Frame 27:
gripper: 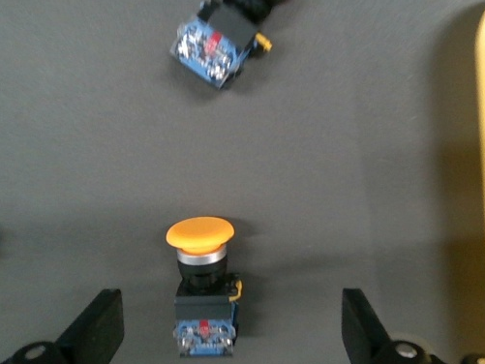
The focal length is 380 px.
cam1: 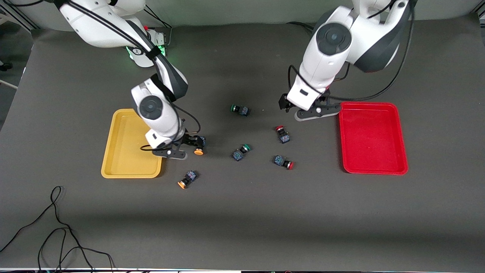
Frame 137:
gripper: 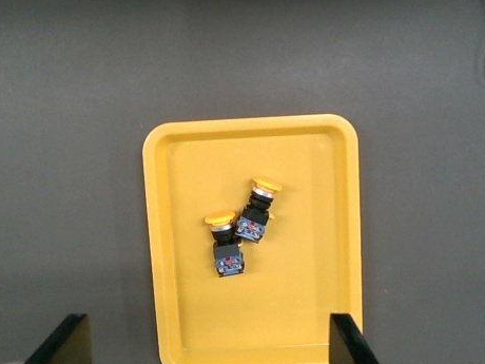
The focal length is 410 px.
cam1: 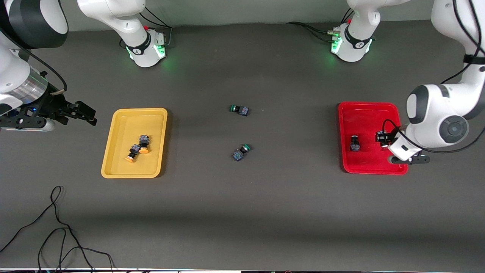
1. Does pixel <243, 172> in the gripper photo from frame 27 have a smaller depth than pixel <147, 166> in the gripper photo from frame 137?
yep
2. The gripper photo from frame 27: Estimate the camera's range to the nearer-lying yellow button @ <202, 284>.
8.8 inches
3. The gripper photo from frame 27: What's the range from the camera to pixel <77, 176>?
9.4 inches
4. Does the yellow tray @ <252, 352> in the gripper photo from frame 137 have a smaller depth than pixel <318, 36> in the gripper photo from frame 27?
nope
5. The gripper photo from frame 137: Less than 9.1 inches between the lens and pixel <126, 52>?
nope
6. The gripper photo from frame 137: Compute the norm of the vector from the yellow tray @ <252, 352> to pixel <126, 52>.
17.1 inches
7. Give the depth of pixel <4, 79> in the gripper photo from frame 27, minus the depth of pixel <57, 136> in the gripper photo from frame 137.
-12.0 inches
